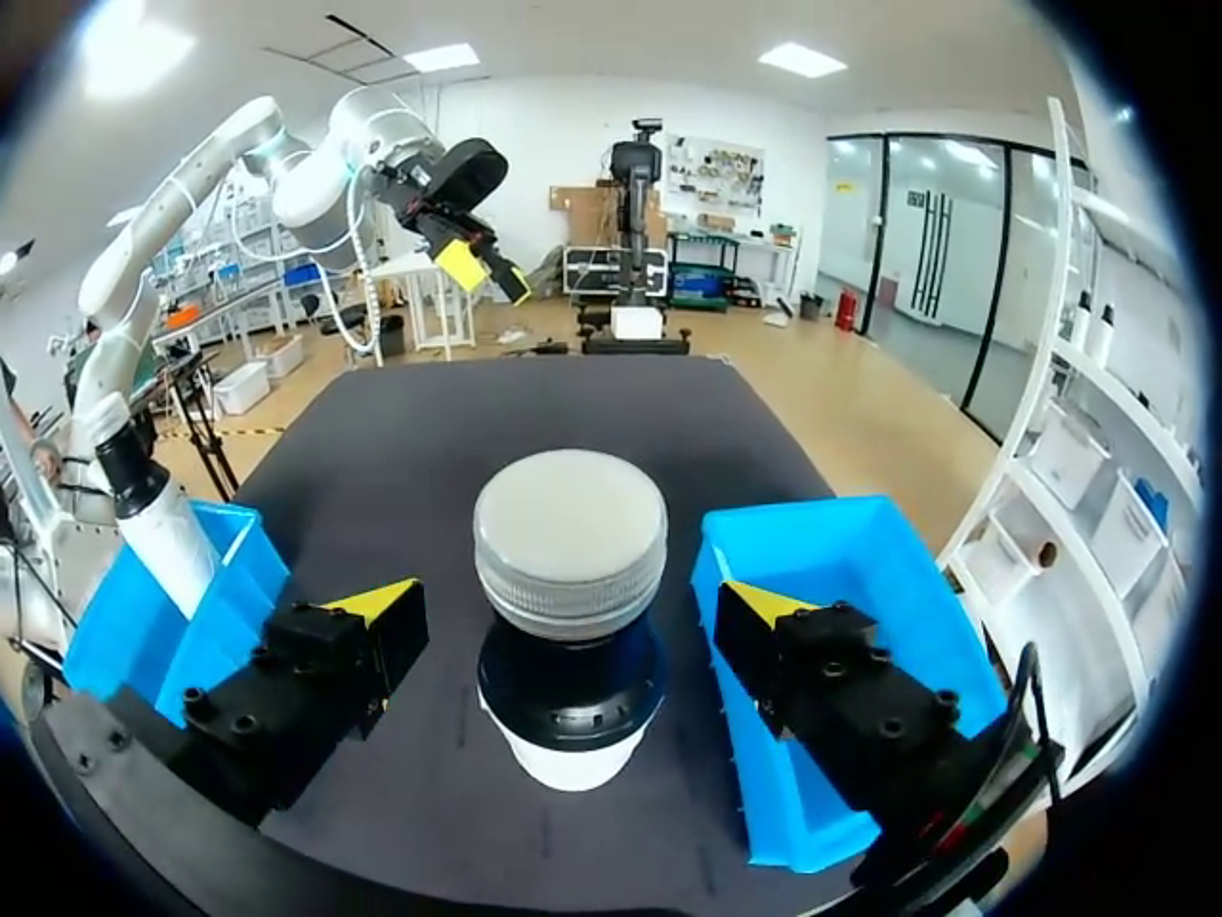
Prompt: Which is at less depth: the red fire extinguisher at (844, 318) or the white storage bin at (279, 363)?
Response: white storage bin

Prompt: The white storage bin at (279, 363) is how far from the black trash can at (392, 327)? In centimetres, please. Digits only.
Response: 96.9

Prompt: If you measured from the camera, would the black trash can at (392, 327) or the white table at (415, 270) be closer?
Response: white table

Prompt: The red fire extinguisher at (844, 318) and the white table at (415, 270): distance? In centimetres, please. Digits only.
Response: 385.0

